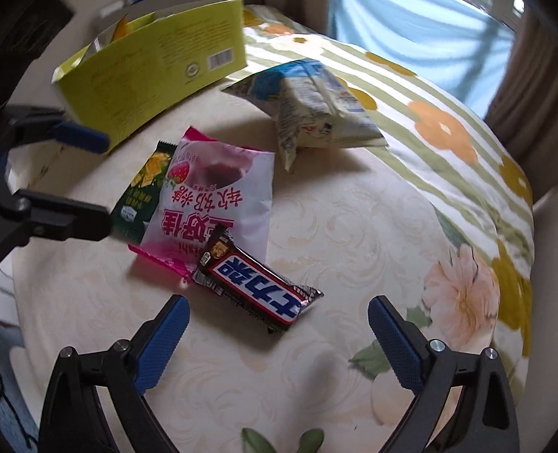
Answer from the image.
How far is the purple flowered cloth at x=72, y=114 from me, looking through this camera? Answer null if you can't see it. null
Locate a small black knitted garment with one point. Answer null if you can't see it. null
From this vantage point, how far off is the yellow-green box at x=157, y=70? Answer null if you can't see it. About 175 millimetres from the camera.
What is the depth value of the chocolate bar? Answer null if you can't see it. Close to 121 millimetres.
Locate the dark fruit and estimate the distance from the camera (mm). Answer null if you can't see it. null
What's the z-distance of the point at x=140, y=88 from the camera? About 177 millimetres from the camera.
